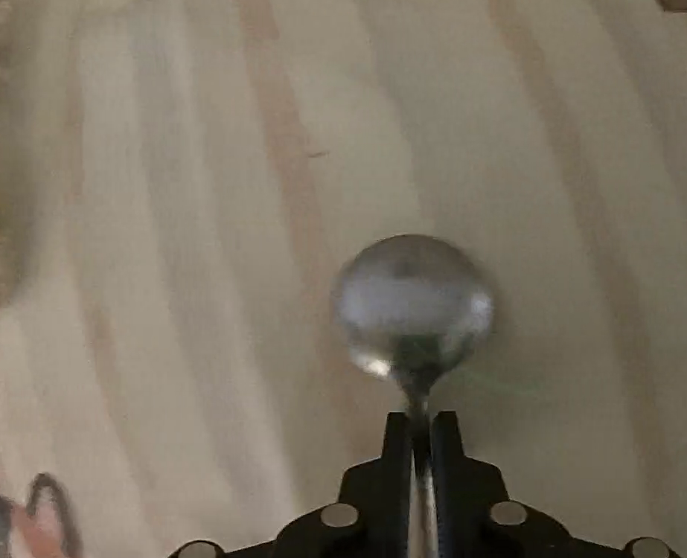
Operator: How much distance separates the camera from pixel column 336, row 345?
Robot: 5.0 in.
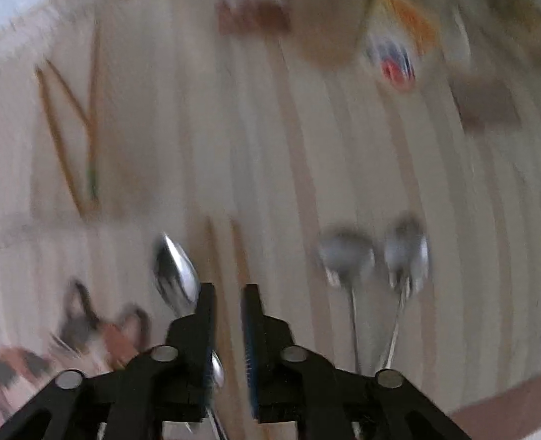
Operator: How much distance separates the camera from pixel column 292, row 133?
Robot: 9.0 in.
